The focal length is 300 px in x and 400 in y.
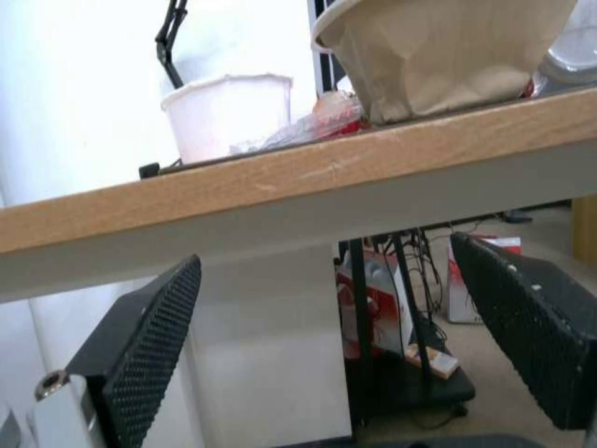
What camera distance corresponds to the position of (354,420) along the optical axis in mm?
1032

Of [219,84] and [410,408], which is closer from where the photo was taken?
[219,84]

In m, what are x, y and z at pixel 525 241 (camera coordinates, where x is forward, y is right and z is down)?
(2.325, 1.742, 0.056)

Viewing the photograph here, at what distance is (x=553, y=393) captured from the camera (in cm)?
7.6

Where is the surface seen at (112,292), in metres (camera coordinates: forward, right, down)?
(0.904, -0.563, 0.137)

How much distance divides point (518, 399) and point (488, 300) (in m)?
1.254

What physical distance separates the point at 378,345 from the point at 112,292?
3.112ft

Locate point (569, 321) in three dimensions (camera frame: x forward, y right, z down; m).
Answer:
(0.071, 0.064, 0.016)

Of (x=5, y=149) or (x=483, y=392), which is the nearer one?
(x=5, y=149)

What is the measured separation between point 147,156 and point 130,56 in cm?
20.3

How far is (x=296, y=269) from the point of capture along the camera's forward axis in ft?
2.920

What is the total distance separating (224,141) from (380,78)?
0.293 m

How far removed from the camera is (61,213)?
7.98 inches

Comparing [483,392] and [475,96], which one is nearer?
[475,96]

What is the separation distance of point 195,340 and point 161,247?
0.738 metres

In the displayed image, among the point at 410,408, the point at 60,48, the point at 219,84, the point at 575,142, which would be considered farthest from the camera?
the point at 410,408

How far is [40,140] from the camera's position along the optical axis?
0.844 m

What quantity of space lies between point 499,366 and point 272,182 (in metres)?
1.369

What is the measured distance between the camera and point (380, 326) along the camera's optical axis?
1.156 metres

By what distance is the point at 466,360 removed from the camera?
4.182 ft

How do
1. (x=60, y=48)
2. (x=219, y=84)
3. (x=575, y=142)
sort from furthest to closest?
(x=60, y=48) > (x=219, y=84) > (x=575, y=142)

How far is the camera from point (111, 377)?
0.227ft

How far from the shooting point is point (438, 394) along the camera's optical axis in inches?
40.15
